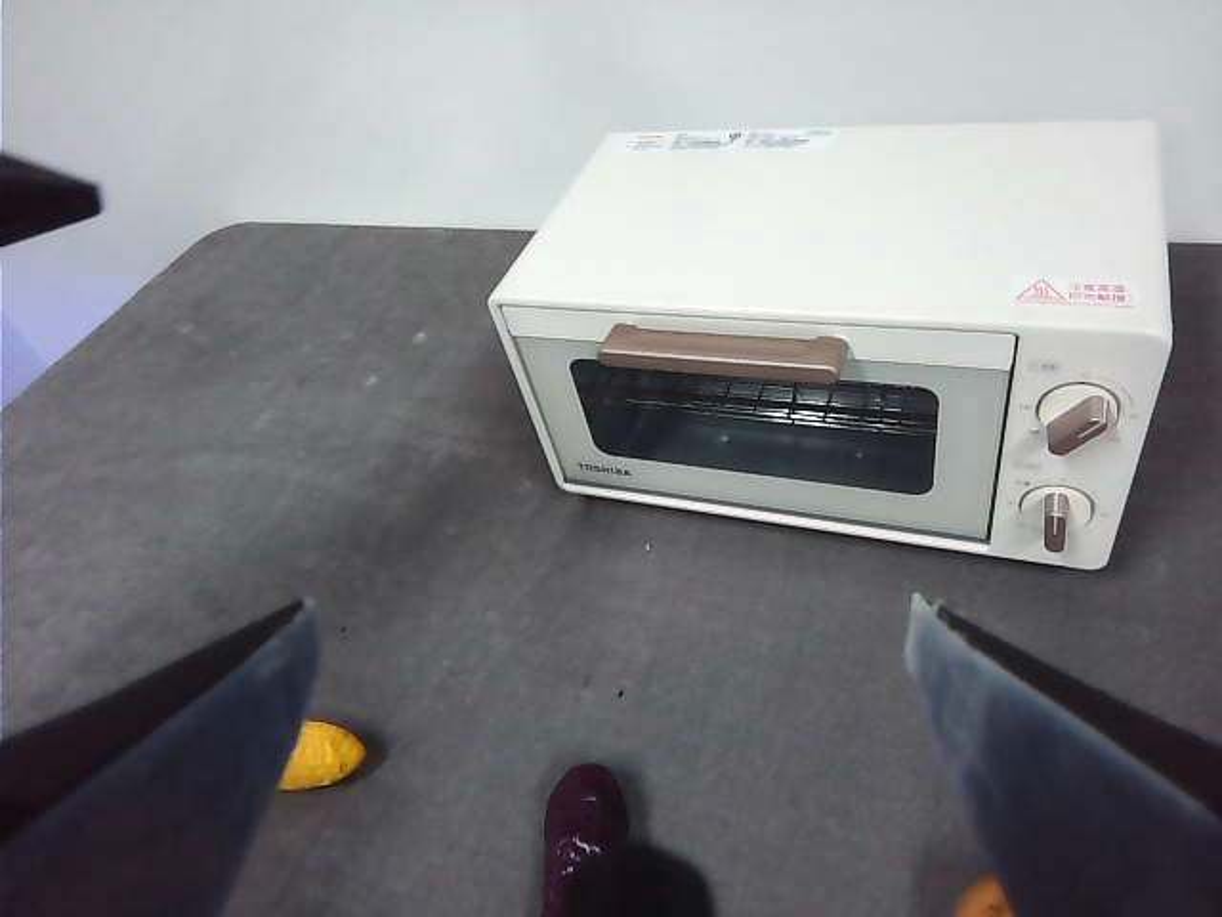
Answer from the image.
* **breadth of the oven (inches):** 13.9
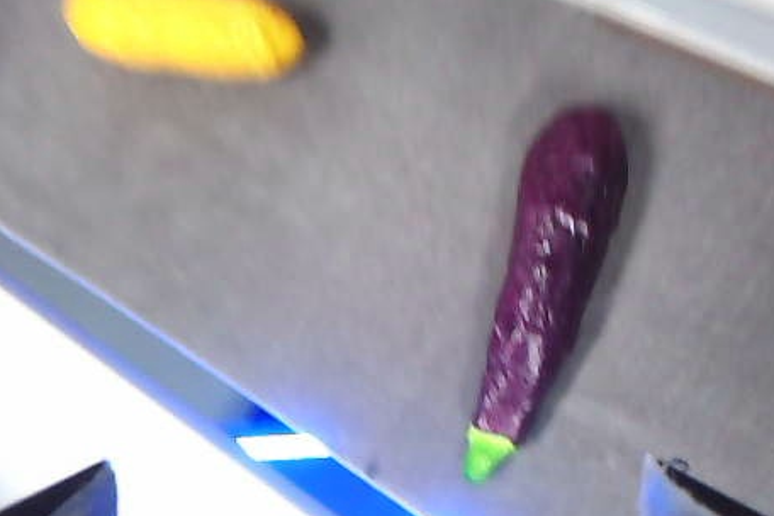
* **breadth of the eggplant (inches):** 1.4
